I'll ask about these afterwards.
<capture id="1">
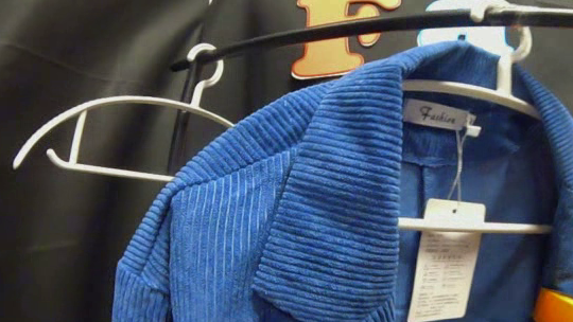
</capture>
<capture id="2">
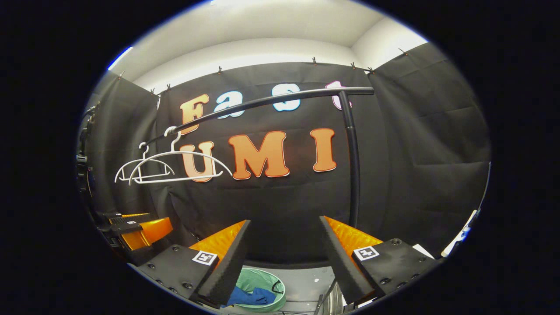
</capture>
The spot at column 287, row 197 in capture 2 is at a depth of 36.3 inches.
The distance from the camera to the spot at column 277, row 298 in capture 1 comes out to 5.2 inches.
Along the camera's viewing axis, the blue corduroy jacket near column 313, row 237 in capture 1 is 5.3 inches out.
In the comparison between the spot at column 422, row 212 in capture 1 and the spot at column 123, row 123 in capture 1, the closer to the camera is the spot at column 422, row 212 in capture 1.
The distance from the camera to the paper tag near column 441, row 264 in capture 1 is 7.3 inches.
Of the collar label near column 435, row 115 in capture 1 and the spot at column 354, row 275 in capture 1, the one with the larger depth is the collar label near column 435, row 115 in capture 1.
